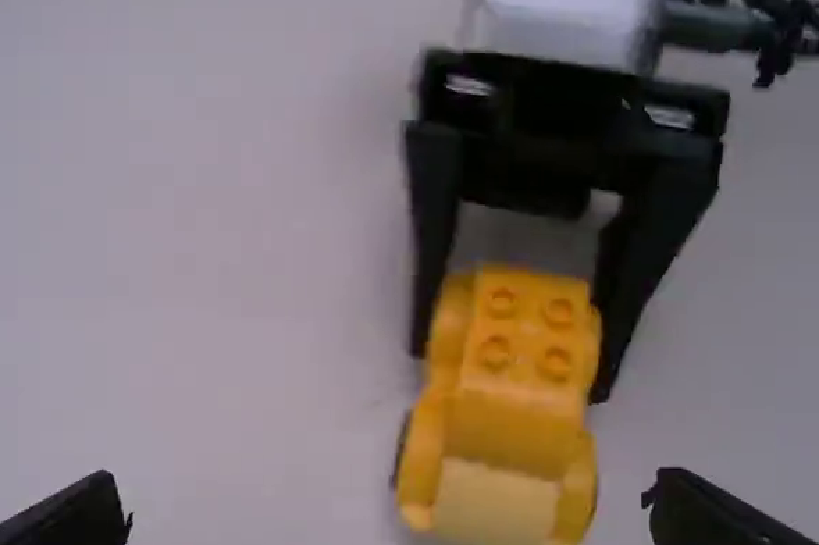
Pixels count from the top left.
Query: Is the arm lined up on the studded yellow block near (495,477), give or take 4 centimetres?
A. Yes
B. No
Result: B
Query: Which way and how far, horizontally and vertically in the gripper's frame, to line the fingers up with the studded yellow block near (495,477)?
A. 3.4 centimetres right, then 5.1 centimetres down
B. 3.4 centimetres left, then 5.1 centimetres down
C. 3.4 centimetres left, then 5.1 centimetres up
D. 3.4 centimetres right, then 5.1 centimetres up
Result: A
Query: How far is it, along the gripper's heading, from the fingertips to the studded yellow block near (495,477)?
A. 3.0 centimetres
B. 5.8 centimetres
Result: B
